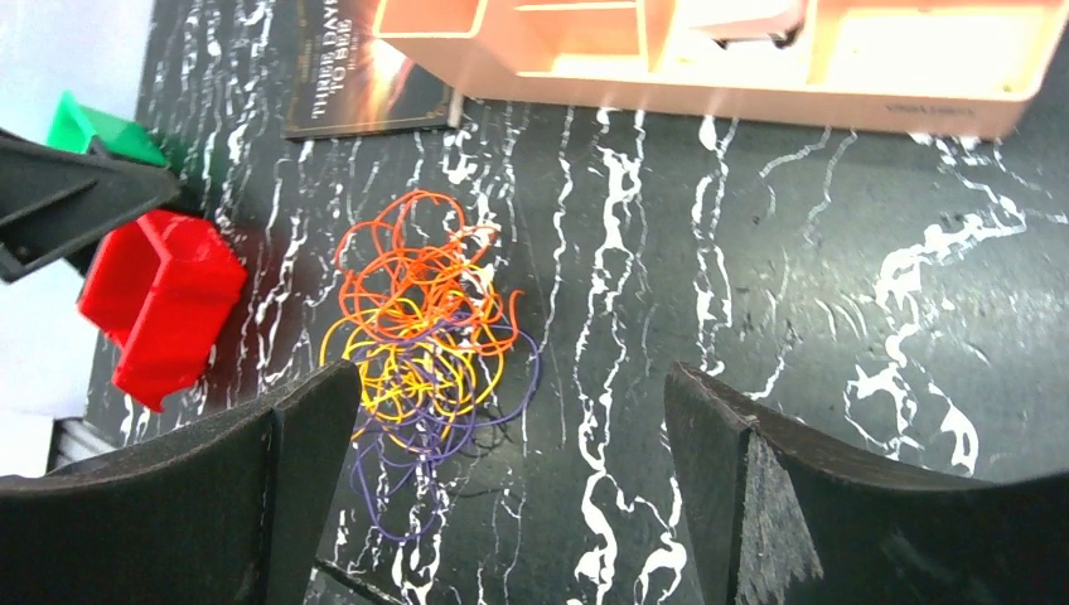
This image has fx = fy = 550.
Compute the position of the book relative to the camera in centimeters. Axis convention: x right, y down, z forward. (-14.2, -17.9, 45.5)
